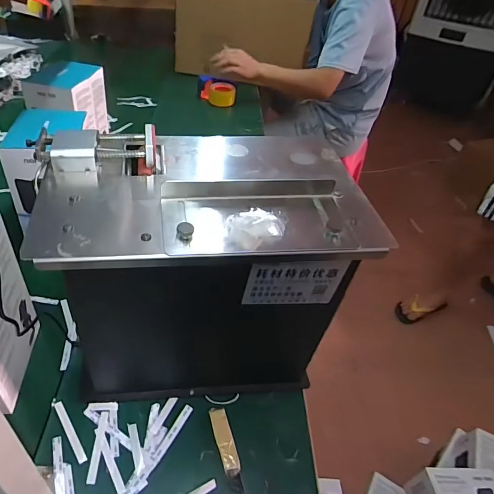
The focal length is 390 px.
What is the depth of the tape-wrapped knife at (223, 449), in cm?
50.3
